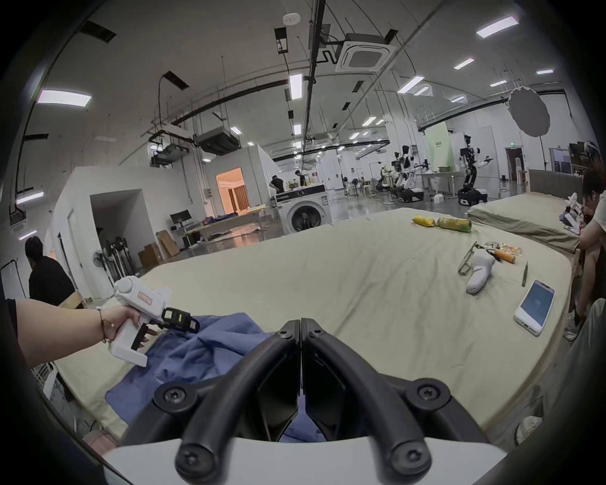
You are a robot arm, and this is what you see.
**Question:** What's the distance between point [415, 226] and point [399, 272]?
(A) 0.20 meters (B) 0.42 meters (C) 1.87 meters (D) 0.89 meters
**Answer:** (B) 0.42 meters

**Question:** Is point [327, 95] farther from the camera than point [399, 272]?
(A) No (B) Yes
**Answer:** (B) Yes

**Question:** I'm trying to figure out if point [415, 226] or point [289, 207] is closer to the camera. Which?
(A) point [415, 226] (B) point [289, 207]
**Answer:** (A) point [415, 226]

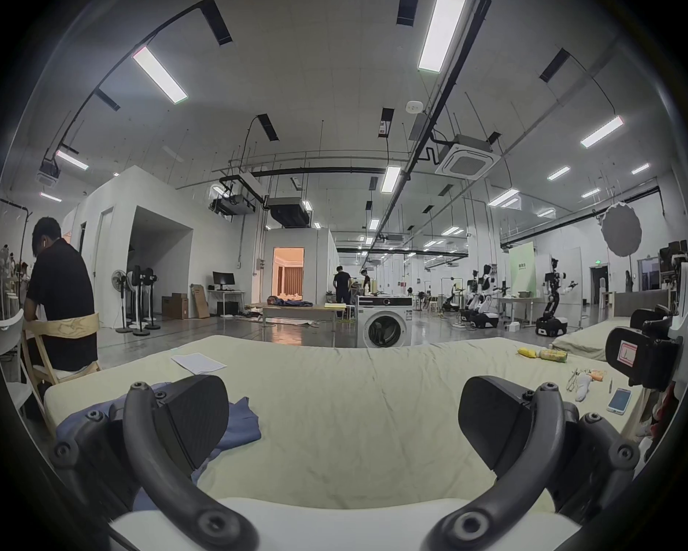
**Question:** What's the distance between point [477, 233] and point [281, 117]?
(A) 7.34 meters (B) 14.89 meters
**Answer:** (A) 7.34 meters

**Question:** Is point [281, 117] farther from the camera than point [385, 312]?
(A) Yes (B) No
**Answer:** (A) Yes

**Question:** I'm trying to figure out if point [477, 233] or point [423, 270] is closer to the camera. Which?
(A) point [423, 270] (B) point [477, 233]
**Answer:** (B) point [477, 233]

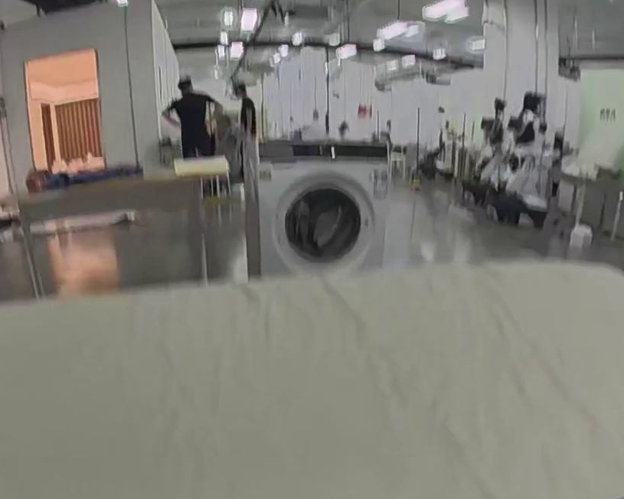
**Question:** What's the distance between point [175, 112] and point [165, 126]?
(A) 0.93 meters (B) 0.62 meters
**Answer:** (A) 0.93 meters

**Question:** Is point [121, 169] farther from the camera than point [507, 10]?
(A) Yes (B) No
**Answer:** (B) No

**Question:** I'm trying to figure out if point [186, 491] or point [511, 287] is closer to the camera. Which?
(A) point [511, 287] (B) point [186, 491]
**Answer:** (B) point [186, 491]

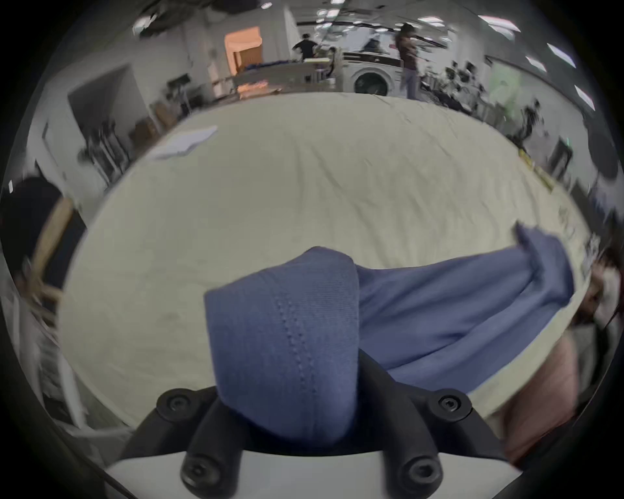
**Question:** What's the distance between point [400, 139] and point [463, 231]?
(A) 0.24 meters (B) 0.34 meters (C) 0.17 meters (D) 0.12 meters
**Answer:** (A) 0.24 meters

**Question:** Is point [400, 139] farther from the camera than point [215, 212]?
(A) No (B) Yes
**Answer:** (B) Yes

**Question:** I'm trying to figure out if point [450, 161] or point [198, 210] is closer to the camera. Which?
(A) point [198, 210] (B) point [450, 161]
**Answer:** (A) point [198, 210]

